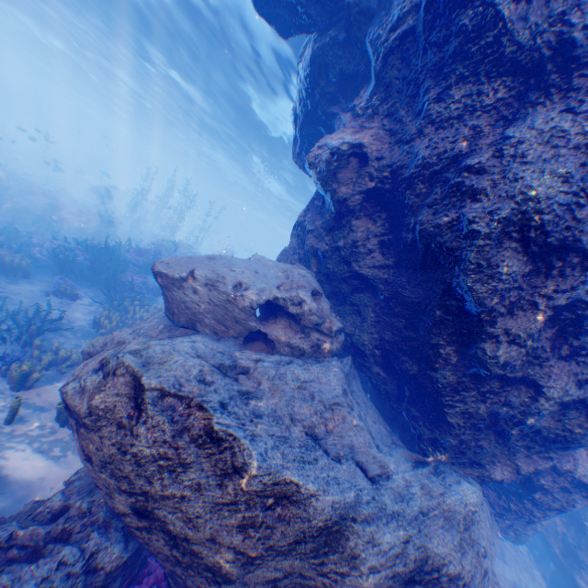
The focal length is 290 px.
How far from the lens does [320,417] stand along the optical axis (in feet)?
15.6

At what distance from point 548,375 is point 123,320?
36.2 feet

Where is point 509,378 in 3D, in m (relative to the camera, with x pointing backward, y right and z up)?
(-4.26, 3.12, -1.22)

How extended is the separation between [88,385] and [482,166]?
601 cm

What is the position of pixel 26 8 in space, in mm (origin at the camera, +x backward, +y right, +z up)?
(-23609, -21507, 22908)

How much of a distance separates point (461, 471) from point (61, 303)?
12.3 meters

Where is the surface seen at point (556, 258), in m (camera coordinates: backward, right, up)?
(-3.59, 3.20, 0.43)

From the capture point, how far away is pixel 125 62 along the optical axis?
73.7 feet

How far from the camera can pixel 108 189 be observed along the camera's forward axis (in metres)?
37.5

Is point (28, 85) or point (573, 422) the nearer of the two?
point (573, 422)

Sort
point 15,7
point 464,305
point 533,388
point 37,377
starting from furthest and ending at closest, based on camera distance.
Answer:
1. point 15,7
2. point 37,377
3. point 533,388
4. point 464,305

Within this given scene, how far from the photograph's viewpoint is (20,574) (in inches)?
114

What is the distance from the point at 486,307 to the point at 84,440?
18.3ft

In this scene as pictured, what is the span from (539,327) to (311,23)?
6.87 metres

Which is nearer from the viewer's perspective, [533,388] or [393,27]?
[533,388]

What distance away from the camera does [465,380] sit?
4531mm

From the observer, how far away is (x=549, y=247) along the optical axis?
351 centimetres

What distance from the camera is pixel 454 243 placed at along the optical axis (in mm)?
3828

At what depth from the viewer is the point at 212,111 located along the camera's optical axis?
2170 centimetres

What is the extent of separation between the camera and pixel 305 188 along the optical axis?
26375 millimetres

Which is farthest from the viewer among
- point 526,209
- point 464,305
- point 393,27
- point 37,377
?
point 37,377

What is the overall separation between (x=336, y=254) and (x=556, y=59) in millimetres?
4102

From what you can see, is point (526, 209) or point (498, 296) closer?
point (526, 209)
